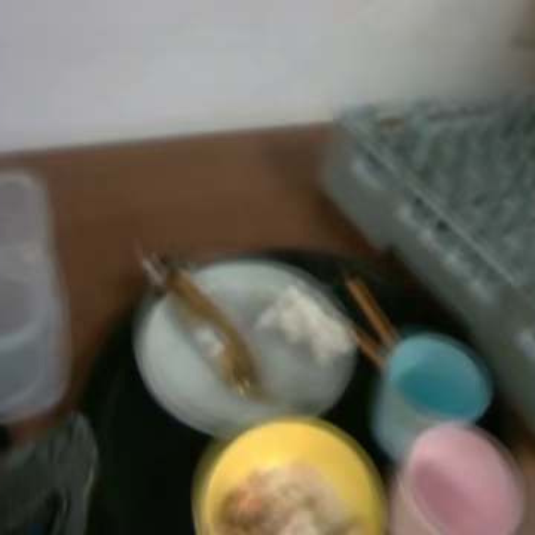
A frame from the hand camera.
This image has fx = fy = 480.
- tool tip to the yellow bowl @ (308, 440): 28 centimeters
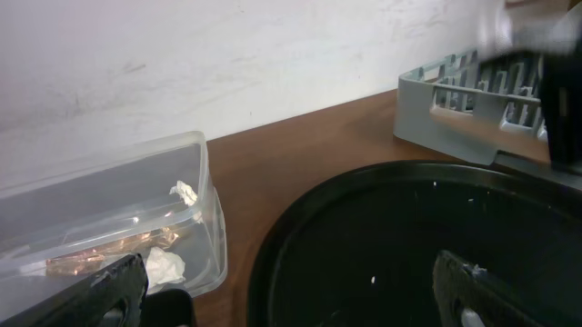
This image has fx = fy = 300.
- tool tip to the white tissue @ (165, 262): 24 centimeters
